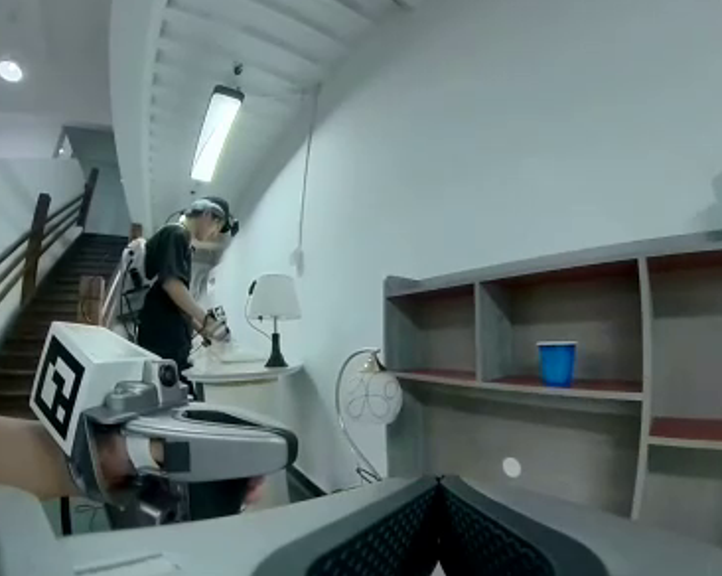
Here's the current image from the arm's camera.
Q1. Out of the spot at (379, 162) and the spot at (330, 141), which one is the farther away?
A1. the spot at (330, 141)

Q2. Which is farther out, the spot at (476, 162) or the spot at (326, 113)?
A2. the spot at (326, 113)

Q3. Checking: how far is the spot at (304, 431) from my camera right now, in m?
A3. 1.57 metres

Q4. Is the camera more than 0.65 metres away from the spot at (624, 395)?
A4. no

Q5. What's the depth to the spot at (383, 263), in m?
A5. 1.09 metres

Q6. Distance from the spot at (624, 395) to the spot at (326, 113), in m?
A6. 2.01 metres

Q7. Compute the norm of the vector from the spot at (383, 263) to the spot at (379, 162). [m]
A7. 0.43 metres

